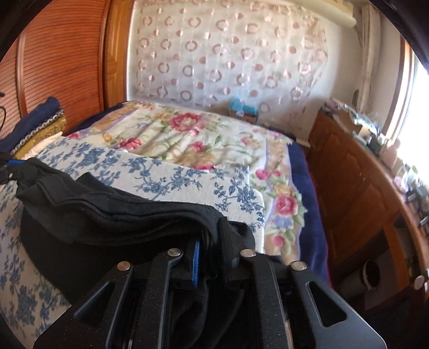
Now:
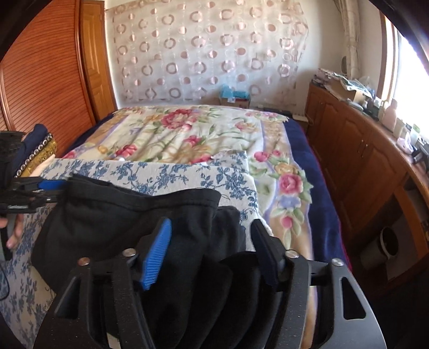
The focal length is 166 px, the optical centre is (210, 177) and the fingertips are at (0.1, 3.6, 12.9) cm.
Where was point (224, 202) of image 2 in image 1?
[234, 213]
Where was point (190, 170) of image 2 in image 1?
[204, 177]
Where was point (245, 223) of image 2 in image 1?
[254, 235]
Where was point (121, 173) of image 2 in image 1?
[133, 167]
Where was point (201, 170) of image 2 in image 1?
[215, 179]
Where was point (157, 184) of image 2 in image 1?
[171, 185]
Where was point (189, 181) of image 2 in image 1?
[203, 187]
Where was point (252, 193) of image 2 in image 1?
[260, 209]
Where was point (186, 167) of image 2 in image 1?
[200, 173]
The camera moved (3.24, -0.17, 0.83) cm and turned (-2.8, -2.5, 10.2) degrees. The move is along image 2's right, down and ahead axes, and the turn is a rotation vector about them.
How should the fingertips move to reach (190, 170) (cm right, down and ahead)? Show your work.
Match in image 1: (204, 177)
Lens distortion: small
Without the rotation = (204, 177) rotated by (2.8, 2.5, -10.2) degrees = (211, 169)
Shift in x = 211 - 190 = 21 px
Pixels from centre = 211 - 210 = 1 px
Depth = (focal length · move right - pixels from centre · move ahead) / shift = (166 · 3.24 - 1 · 0.83) / 21 = (537.84 - 0.83) / 21 = 537.01 / 21 = 25.6 cm
Right of the camera = (x - centre x) · depth / focal length = (190 - 210) · 25.6 / 166 = -3.1 cm
Down from the camera = (y - centre y) · depth / focal length = (170 - 177) · 25.6 / 166 = -1.1 cm
Offset = (right, down, depth) - fingertips = (-3.1, -1.1, 25.6) - (0.1, 3.6, 12.9) = (-3.2, -4.7, 12.7) cm
If I closed now, would that point be between the fingertips? no
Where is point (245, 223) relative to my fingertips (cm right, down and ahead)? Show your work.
Match in image 1: (254, 235)
Lens distortion: too large to triangulate
Depth by eye ≈ 18.7 cm
Right of the camera ≈ 4.1 cm
Down from the camera ≈ 5.3 cm
Offset = (right, down, depth) - fingertips = (4.1, 5.3, 18.7) - (0.1, 3.6, 12.9) = (4.0, 1.7, 5.8) cm
If I closed now, would that point be between the fingertips? no
